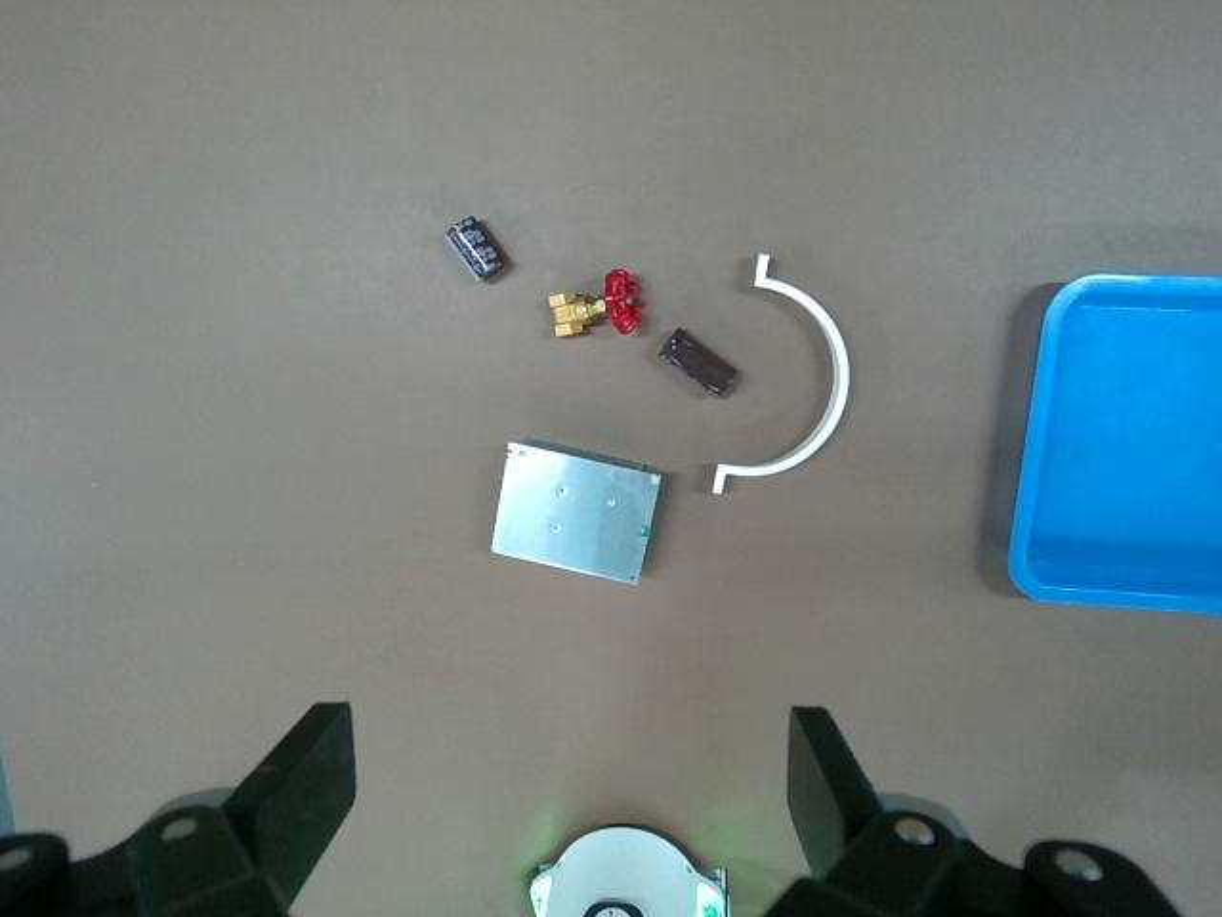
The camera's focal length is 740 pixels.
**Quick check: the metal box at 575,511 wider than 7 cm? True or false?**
true

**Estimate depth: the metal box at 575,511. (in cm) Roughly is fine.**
62 cm

